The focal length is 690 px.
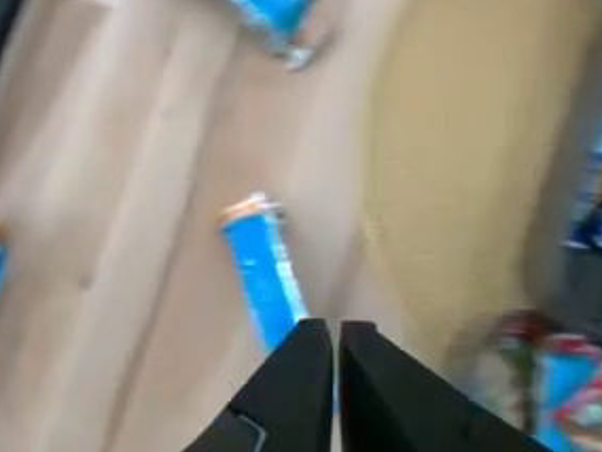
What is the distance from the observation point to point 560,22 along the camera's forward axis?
0.41m

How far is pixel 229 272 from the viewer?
39.2 centimetres

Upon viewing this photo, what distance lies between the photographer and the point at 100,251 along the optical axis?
1.285ft

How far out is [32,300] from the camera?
388mm

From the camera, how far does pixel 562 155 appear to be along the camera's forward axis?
15.26 inches

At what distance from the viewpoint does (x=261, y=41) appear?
0.41 meters

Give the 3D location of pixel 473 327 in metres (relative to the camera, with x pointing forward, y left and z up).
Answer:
(0.390, -0.097, -0.057)

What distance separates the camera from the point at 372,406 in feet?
0.26

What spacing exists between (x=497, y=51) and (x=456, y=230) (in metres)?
0.11

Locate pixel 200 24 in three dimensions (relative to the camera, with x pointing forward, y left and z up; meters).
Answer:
(0.405, 0.060, 0.120)

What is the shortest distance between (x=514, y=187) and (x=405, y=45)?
0.341ft

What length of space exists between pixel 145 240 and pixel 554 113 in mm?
249

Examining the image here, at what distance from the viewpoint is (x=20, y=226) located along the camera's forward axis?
0.39 metres

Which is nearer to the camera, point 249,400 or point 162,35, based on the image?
point 249,400

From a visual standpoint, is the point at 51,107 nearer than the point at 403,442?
No

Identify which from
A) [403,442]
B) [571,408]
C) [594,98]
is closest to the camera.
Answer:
[403,442]

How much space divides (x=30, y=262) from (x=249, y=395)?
0.35m

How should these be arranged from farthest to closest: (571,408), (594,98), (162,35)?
1. (162,35)
2. (594,98)
3. (571,408)

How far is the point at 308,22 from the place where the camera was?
1.288ft

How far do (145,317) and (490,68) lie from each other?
24.7 centimetres

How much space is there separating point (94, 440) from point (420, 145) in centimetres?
25.1

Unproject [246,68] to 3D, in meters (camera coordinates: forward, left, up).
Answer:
(0.404, 0.032, 0.092)
